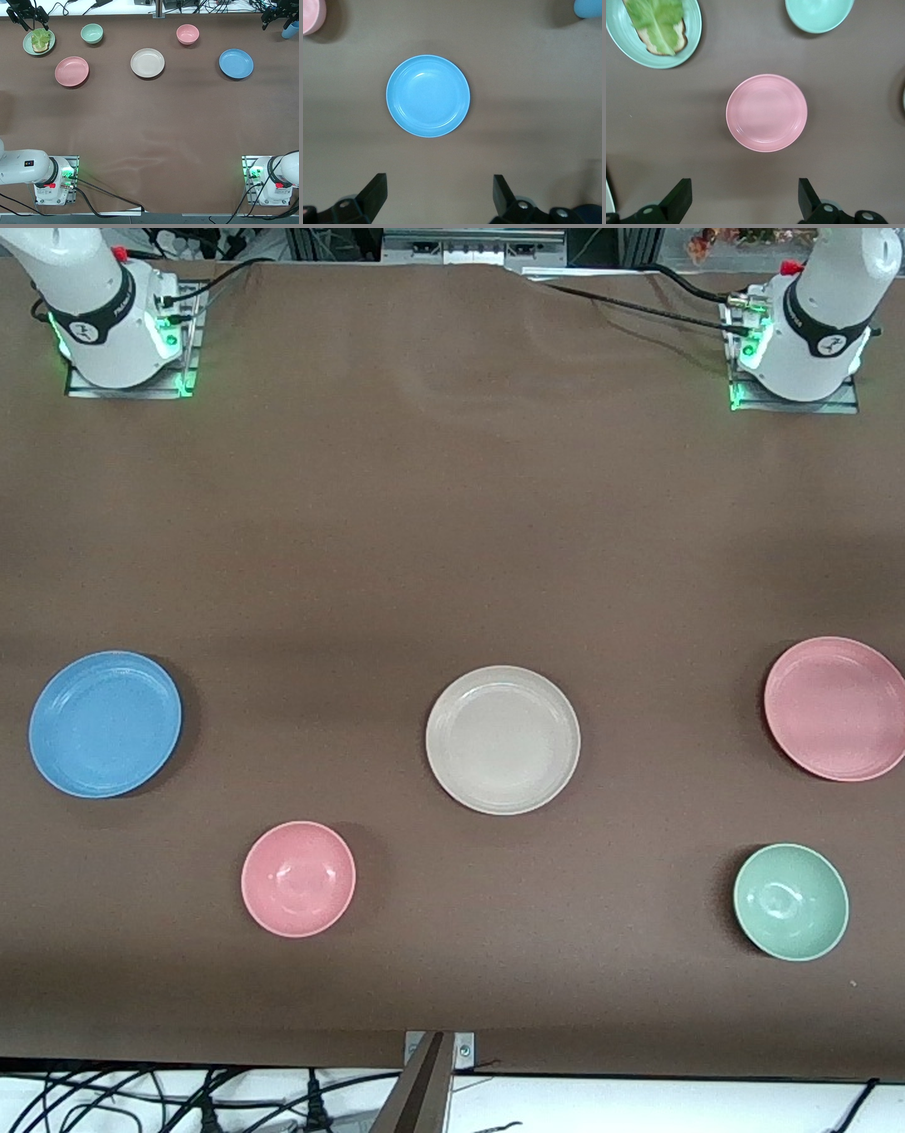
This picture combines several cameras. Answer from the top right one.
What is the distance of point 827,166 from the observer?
50.8 cm

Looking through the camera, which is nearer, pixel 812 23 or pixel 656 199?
pixel 812 23

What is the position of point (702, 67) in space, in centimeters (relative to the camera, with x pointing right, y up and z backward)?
(-12.9, 10.9, -42.8)

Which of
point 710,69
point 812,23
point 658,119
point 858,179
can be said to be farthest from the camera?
point 858,179

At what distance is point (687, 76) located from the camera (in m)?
0.43

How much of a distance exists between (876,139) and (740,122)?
0.37 m

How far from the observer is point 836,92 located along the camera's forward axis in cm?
45.2

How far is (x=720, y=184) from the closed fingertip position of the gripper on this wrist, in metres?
0.39

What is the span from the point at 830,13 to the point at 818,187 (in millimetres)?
454

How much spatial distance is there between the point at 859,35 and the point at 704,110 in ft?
1.35

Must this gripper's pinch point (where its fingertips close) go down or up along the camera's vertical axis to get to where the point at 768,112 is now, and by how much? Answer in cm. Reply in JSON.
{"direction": "up", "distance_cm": 6.7}

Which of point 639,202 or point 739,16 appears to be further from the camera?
point 639,202

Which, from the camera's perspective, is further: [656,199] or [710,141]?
[656,199]

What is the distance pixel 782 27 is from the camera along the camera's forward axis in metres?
0.41

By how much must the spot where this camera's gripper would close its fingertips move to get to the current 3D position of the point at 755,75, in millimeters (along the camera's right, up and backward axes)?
(7, 155, -273)

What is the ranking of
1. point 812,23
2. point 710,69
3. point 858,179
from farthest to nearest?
point 858,179 > point 710,69 > point 812,23

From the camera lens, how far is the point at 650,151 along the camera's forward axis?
0.48 meters

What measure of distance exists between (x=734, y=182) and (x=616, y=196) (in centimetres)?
34.4

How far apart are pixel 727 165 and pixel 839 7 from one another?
463mm

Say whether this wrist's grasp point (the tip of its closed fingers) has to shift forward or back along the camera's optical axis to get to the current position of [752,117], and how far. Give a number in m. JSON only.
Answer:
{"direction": "forward", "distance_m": 0.294}

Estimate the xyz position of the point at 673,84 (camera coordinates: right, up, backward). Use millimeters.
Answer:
(-203, 72, -436)

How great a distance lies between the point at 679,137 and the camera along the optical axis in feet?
1.56

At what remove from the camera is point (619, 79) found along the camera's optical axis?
430mm

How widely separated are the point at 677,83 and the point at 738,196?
35.9 centimetres

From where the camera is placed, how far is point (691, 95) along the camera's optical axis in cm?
44.5

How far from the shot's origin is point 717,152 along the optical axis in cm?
49.0

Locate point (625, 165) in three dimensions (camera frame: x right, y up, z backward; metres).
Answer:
(-0.364, -0.143, -0.494)
